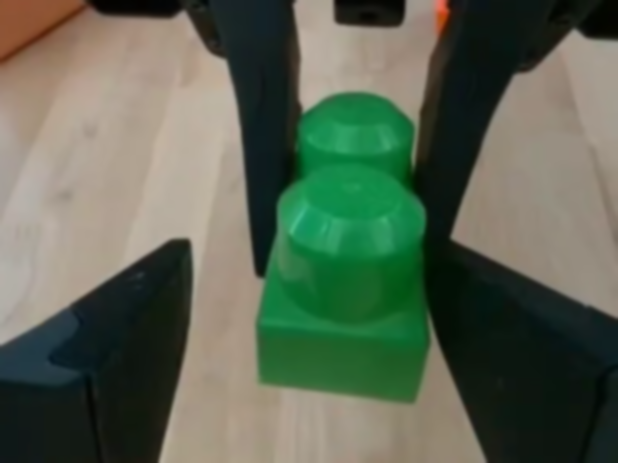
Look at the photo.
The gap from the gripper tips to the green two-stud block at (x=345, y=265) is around 1 in.
